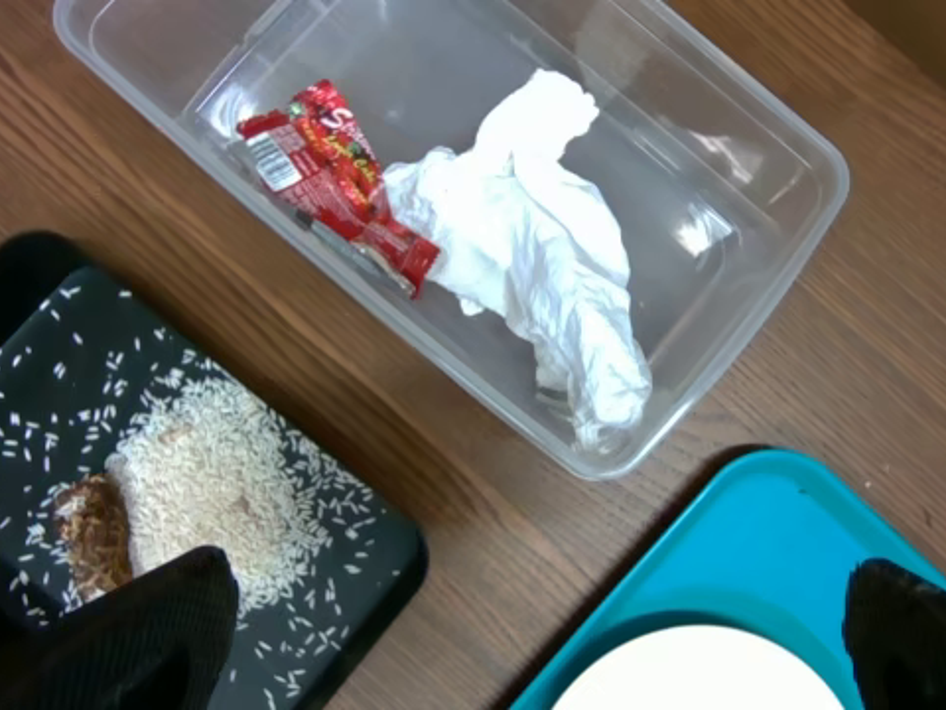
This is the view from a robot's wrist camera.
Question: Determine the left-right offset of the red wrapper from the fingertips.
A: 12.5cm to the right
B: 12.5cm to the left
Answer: B

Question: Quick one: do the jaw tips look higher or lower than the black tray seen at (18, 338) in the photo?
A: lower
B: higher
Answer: A

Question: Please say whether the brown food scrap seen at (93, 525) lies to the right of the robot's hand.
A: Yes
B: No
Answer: B

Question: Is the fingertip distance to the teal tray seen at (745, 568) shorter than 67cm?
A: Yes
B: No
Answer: A

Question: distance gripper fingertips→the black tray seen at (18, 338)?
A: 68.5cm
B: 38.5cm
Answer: B

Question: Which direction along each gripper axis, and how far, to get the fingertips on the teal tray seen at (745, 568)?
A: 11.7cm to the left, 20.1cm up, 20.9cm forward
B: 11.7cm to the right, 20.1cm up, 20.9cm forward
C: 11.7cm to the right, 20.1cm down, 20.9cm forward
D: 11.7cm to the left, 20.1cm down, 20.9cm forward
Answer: C

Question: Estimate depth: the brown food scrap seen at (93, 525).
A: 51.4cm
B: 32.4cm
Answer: B

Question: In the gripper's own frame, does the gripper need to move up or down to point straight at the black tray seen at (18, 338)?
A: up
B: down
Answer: B

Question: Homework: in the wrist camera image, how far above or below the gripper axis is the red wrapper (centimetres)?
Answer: 1.4cm up

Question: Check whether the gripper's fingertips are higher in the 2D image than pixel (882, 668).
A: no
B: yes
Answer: B

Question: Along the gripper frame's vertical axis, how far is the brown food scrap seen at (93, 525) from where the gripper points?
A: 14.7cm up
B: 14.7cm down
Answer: B

